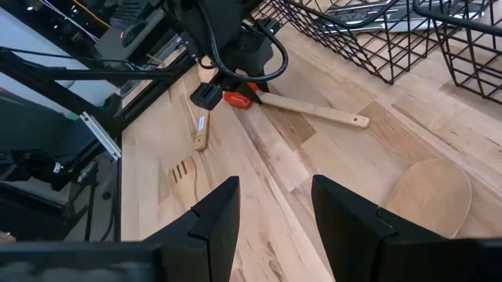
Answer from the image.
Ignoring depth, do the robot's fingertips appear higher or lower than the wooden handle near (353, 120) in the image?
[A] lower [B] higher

[A]

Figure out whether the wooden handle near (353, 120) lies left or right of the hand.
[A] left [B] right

[B]

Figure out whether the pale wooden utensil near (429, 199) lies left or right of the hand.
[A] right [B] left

[A]

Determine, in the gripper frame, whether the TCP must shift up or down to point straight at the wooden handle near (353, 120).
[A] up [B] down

[B]

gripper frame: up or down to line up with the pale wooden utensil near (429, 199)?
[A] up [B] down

[B]

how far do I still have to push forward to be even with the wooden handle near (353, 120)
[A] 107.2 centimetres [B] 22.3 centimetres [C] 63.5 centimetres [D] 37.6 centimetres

[B]

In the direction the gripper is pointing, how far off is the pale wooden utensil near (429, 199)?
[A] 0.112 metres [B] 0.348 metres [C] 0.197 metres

[A]

